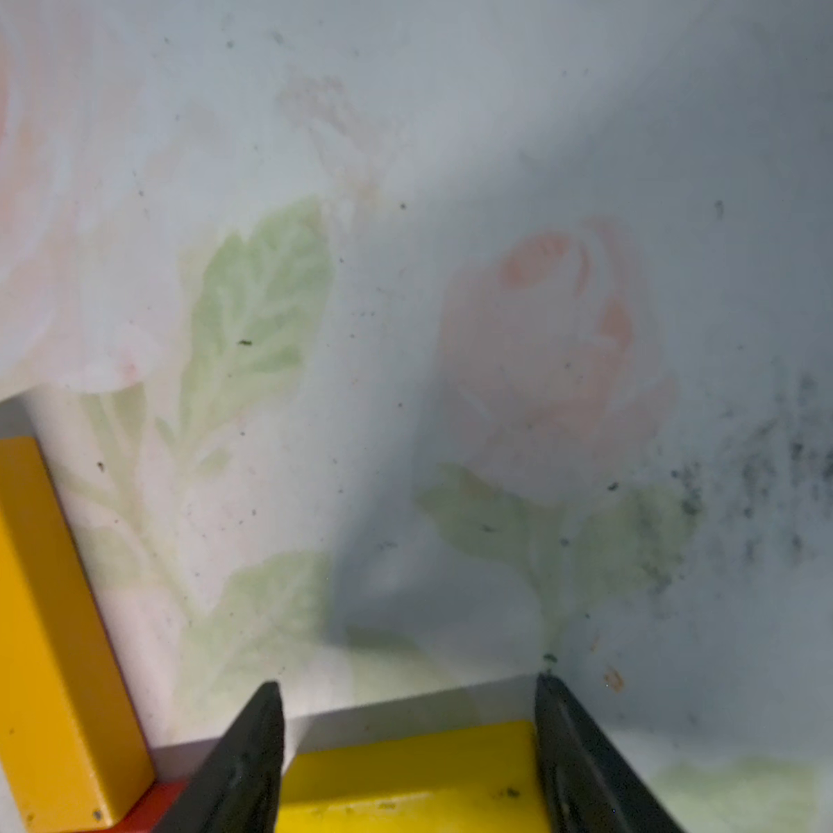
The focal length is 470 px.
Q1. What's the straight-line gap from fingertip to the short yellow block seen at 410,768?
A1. Roughly 0.017 m.

